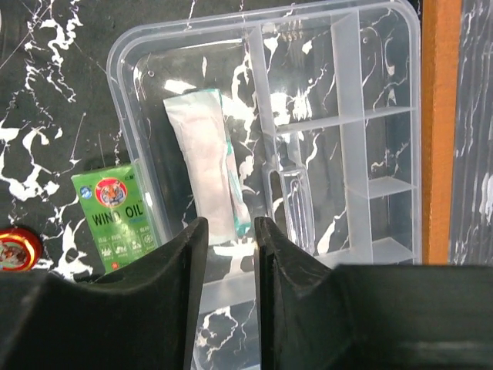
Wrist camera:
Which way should the green carton at (108, 193) be pushed to move it toward the nearest side edge of the photo, right or left?
Answer:
left
If the lid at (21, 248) were knocked straight sideways toward the farther of the photo's left and right edges, which edge would it head for, left or right?
Answer:
right
